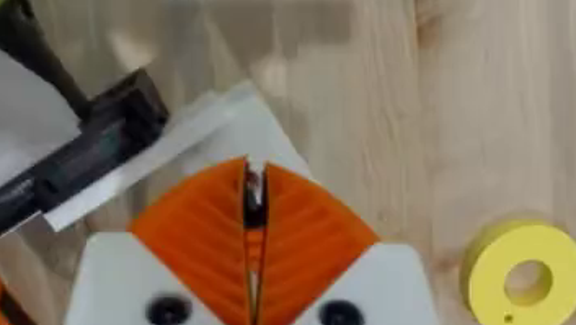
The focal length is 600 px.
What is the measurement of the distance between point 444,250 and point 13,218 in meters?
0.323

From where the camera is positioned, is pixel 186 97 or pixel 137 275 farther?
pixel 186 97

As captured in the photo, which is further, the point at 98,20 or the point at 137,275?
the point at 98,20

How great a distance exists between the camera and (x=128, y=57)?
373mm

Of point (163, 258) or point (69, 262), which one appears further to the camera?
point (69, 262)

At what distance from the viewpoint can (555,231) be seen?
43.7cm

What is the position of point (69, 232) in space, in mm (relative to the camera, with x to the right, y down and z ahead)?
(-148, 47, 394)

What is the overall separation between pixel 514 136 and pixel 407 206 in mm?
89

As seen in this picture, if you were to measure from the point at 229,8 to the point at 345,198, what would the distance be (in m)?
0.151

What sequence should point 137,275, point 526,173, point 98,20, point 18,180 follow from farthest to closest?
point 526,173, point 98,20, point 18,180, point 137,275

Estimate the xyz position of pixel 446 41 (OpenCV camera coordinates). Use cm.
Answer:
(10.4, -8.1, 40.6)

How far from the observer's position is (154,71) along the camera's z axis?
1.240 feet

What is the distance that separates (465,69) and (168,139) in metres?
0.273

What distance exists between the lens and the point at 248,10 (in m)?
0.379

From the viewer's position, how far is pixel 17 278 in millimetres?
395

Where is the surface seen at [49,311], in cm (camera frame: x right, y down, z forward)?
(-16.5, 10.3, 40.4)

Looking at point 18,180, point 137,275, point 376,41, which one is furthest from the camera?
point 376,41

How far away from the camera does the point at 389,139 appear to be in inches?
16.38

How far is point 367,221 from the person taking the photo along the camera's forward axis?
42.8 centimetres

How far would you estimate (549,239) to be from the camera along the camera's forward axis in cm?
43.7

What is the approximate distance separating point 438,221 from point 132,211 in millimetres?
215

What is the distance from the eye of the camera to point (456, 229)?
44.1 cm

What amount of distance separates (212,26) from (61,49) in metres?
0.097
